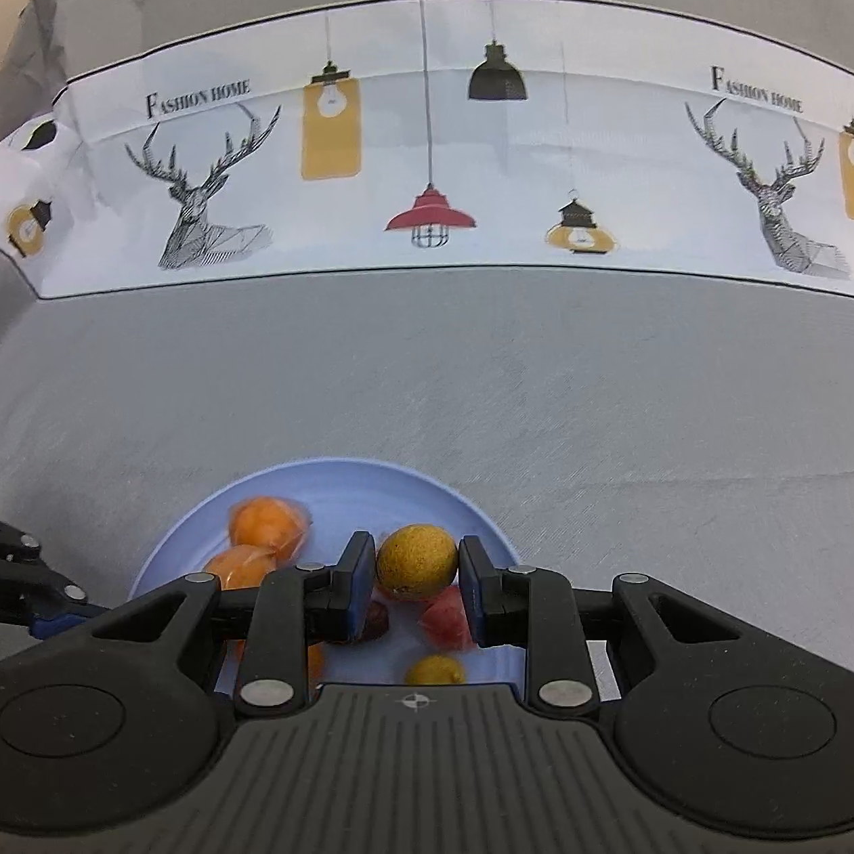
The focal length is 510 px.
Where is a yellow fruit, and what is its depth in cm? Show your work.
Pixel: (416, 559)
Opposite edges: (417, 524), (417, 600)
Apparent size = 600 - 524 = 76 px
Physical size: about 2.2 cm
Distance from the camera = focal length * physical size / apparent size = 510 * 2.2 / 76 = 14.8 cm
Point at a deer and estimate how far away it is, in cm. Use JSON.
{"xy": [198, 240], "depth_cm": 45.9}
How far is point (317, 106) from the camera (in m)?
0.434
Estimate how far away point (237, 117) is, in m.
0.444
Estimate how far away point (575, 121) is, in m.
0.411
